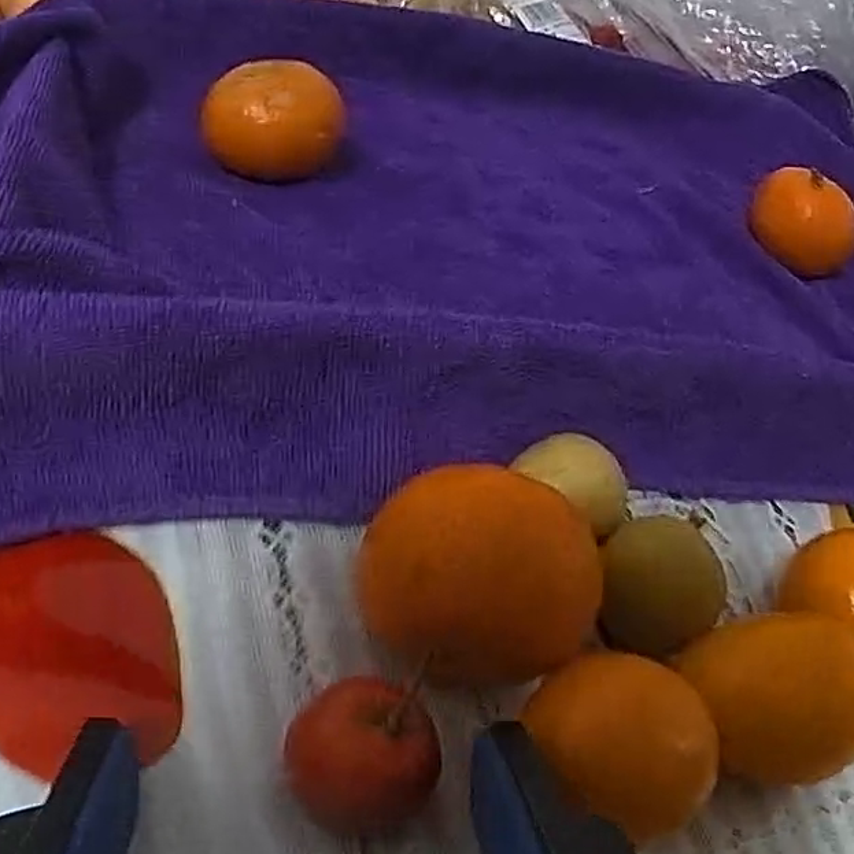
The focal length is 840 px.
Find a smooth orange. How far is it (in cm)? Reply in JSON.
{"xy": [274, 115], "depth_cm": 21.7}
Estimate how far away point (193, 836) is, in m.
0.121
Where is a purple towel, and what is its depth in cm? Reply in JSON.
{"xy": [525, 252], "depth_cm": 23.2}
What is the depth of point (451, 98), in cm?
29.5
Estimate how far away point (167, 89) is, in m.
0.266
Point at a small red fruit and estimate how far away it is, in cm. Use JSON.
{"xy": [366, 740], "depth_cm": 11.8}
